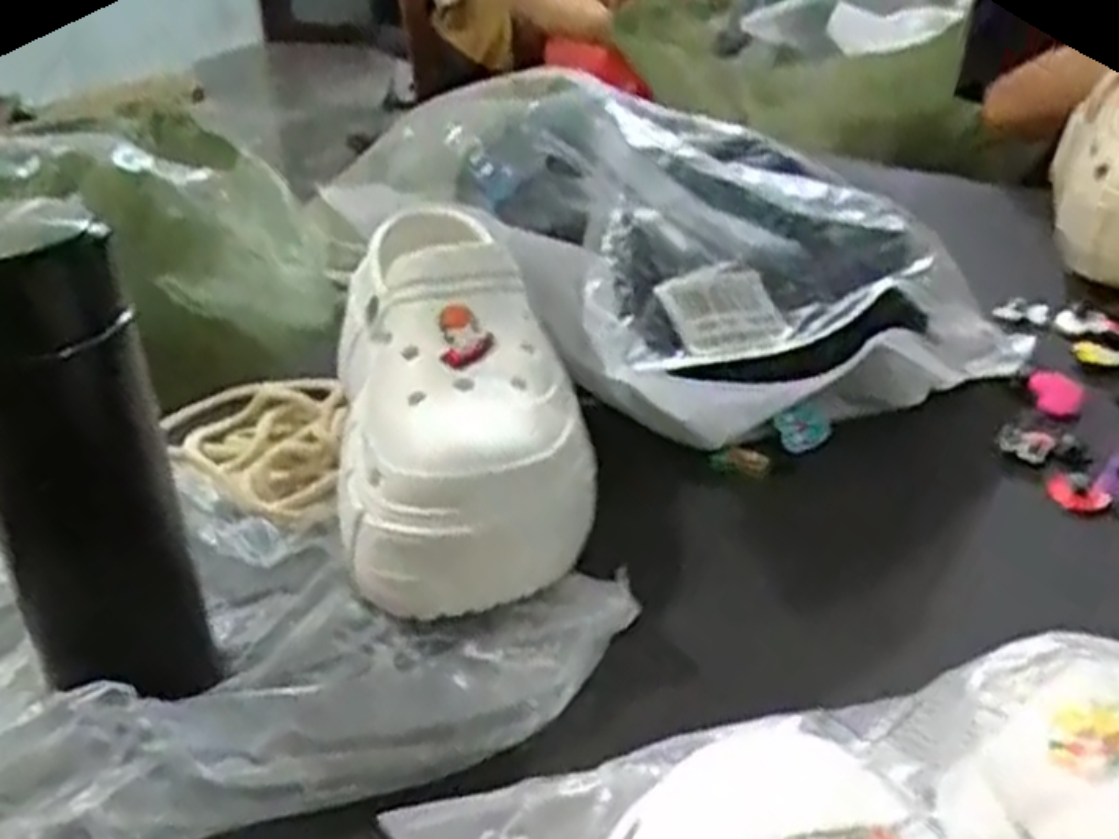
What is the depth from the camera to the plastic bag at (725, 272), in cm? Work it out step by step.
Edges: (439, 95), (1011, 377)
Real size parallel to the image plane ~ 33.2 cm
Apparent size = sqrt((1011 - 439)**2 + (377 - 95)**2) = 638 px
Focal length ~ 1190 px
Depth = focal length * real size / apparent size = 1190 * 33.2 / 638 = 61.9 cm
